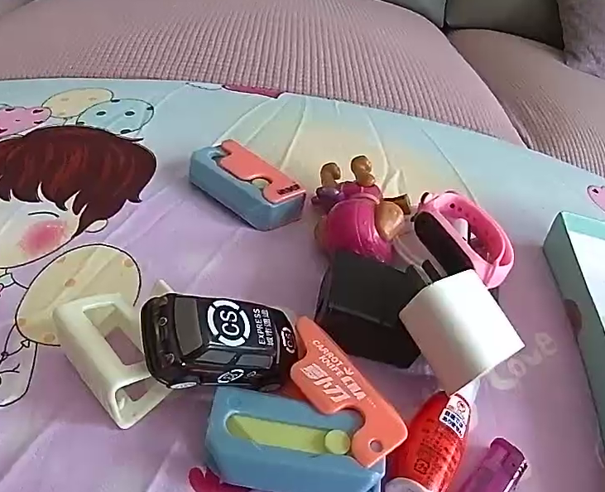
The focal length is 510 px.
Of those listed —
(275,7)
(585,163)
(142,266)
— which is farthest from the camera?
(275,7)

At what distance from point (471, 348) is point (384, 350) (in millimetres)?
48

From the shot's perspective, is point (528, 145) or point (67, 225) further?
point (528, 145)

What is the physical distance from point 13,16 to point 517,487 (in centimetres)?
80.5

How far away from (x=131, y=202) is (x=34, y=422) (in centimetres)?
14.4

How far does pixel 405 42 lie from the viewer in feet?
2.094

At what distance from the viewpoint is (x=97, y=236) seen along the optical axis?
26.1cm

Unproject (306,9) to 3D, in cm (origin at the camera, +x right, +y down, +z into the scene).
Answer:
(2.2, -33.2, 66.0)

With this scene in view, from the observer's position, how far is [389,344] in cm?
22.6

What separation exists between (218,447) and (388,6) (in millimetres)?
860

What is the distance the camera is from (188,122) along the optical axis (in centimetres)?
36.4

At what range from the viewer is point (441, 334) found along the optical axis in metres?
0.199

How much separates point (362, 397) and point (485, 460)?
64 mm

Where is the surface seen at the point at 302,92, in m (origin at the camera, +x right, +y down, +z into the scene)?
(0.005, -0.149, 0.478)

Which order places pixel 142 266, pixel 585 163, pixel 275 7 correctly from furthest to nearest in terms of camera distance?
pixel 275 7, pixel 585 163, pixel 142 266

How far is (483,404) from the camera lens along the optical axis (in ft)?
0.741

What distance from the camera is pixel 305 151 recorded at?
35.3 centimetres

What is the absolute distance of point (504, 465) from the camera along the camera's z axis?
0.628ft

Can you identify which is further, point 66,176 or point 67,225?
point 66,176

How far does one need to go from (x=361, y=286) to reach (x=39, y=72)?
424mm

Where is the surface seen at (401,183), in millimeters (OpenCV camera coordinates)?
(68, -44, 343)

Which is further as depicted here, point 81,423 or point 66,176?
point 66,176

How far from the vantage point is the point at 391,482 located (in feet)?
0.581
